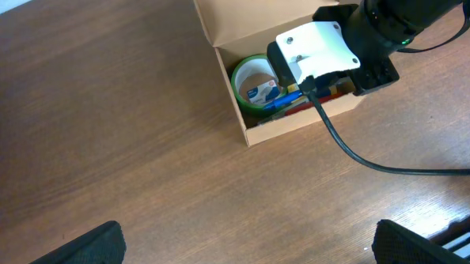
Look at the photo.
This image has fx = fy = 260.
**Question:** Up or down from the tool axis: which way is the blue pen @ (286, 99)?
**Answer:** down

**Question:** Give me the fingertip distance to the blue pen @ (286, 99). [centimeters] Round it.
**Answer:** 30

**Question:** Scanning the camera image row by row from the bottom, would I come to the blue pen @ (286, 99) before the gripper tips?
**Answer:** no

